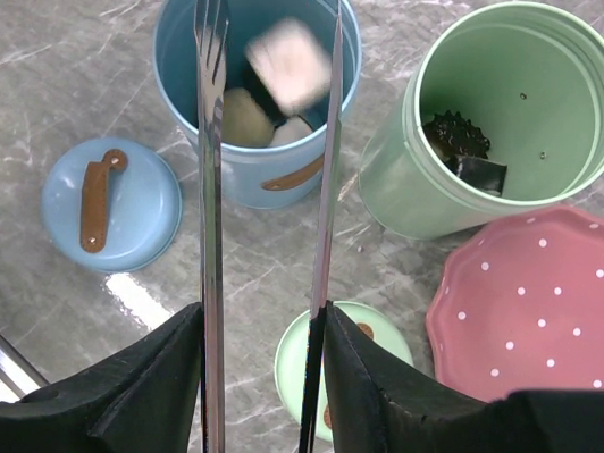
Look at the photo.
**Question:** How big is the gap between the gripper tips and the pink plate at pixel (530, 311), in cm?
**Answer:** Approx. 29.4 cm.

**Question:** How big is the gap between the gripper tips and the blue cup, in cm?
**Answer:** Approx. 13.1 cm.

